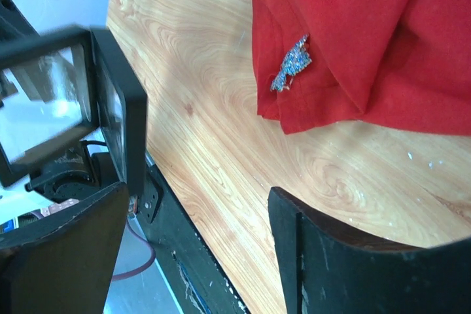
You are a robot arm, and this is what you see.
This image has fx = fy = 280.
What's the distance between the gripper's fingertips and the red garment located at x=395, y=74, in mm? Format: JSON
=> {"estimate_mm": 122}
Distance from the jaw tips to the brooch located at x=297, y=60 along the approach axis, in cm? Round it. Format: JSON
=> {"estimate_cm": 8}
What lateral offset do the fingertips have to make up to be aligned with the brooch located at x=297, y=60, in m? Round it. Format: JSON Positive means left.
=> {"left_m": -0.06}
